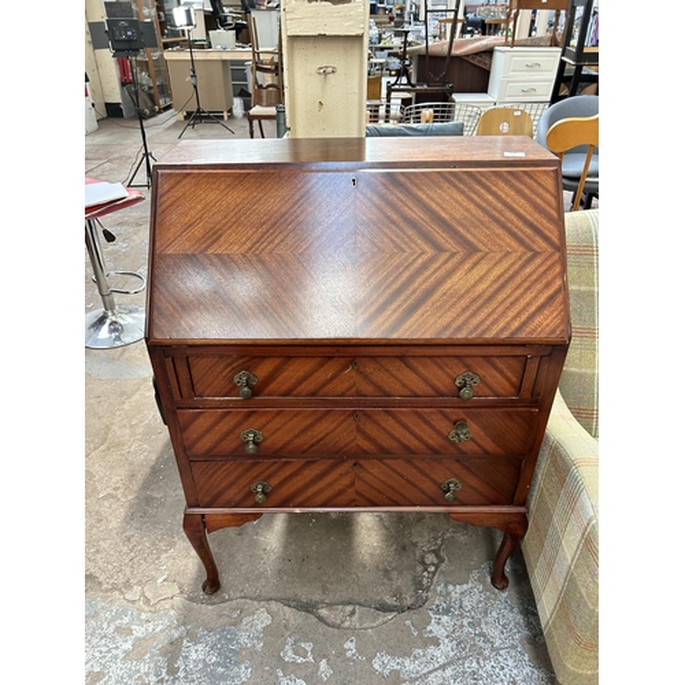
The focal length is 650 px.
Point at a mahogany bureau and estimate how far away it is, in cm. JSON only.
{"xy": [359, 329], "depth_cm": 116.4}
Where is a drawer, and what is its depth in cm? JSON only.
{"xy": [356, 433], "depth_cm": 130.5}
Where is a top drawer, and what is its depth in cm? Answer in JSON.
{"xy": [356, 376], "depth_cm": 122.1}
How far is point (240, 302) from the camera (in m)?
1.180
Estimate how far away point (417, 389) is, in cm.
123.6
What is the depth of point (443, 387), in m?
1.230
